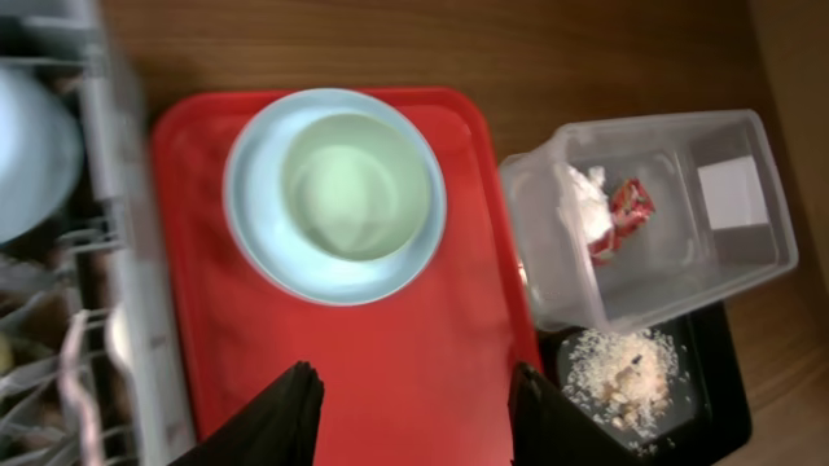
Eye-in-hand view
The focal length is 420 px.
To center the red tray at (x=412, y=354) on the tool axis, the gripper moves 0.2 cm to the left and 18.7 cm down.
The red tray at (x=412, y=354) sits 37.2 cm from the camera.
